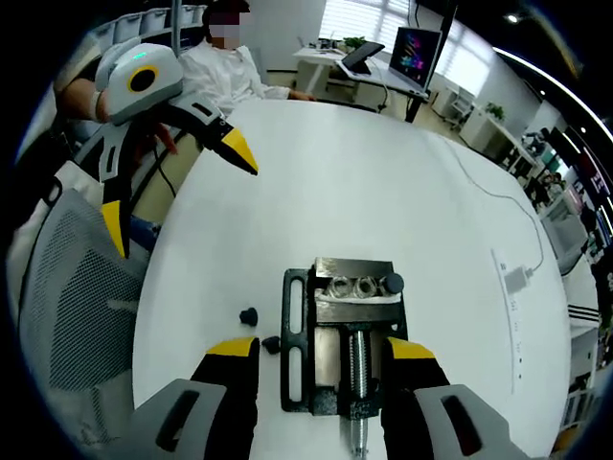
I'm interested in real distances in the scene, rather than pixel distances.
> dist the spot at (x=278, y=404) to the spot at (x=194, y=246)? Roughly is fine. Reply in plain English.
The direct distance between the spot at (x=278, y=404) and the spot at (x=194, y=246) works out to 8 in.
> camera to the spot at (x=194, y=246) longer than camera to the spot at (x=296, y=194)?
no
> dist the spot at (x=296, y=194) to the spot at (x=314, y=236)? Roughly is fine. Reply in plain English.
The segment joining the spot at (x=296, y=194) and the spot at (x=314, y=236) has a length of 3 in.
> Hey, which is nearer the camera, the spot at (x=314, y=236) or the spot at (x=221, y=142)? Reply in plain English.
Between the spot at (x=221, y=142) and the spot at (x=314, y=236), the nearer to the camera turns out to be the spot at (x=221, y=142).
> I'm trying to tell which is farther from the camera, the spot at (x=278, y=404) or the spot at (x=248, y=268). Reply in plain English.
Measured from the camera, the farther of the spot at (x=278, y=404) and the spot at (x=248, y=268) is the spot at (x=248, y=268).
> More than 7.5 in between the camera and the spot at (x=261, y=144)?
yes
